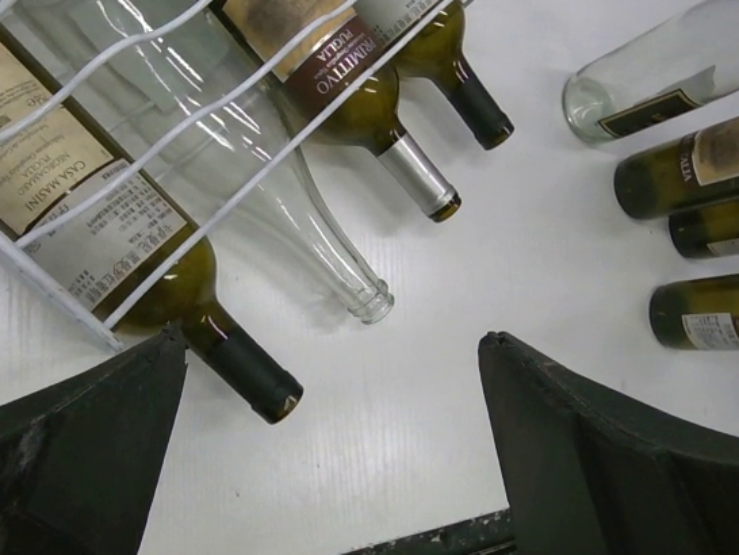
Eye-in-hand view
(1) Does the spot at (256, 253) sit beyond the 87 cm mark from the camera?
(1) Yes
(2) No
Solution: (2)
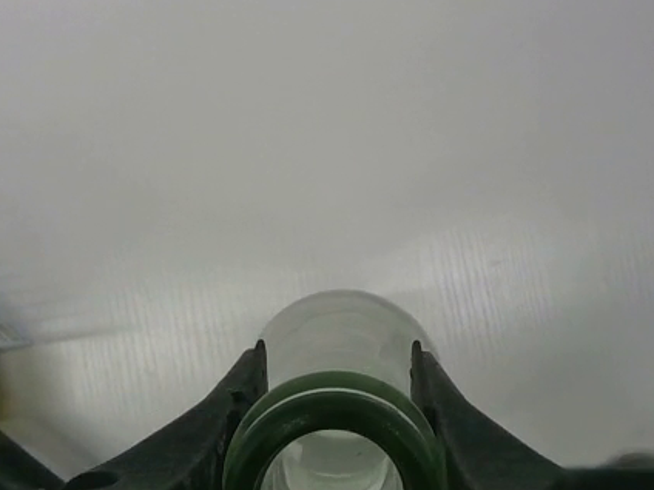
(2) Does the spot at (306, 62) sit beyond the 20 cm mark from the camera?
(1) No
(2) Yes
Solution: (2)
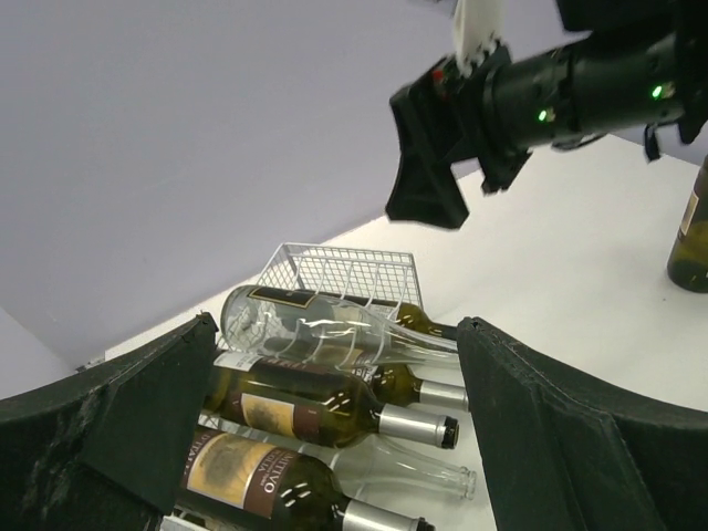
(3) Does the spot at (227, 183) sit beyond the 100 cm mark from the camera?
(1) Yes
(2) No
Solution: (2)
